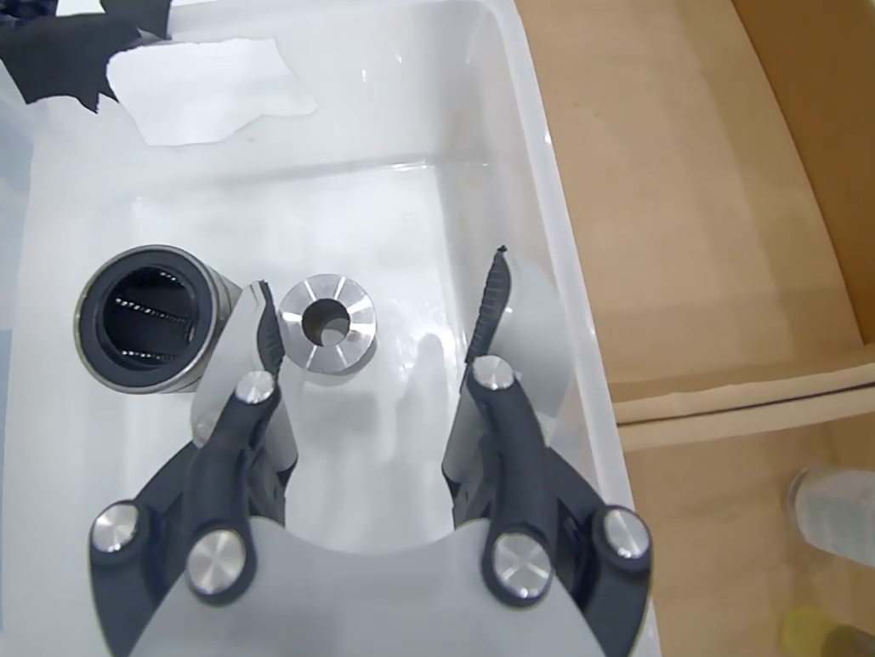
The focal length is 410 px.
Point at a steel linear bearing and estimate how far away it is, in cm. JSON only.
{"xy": [147, 328], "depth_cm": 16.4}
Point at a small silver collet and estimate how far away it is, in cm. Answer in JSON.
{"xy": [326, 333], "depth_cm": 16.5}
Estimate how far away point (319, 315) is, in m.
0.161
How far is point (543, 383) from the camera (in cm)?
9.4
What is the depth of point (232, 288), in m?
0.170
